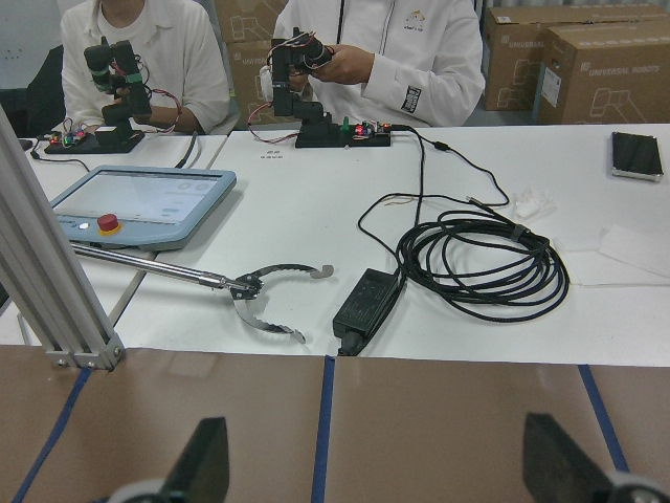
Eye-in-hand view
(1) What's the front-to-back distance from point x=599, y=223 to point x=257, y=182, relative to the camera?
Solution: 16.5 cm
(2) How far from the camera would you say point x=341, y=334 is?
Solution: 58.4 cm
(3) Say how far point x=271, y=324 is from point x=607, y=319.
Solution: 41.2 cm
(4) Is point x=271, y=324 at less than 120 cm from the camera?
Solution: yes
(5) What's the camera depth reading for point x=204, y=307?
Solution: 65.3 cm
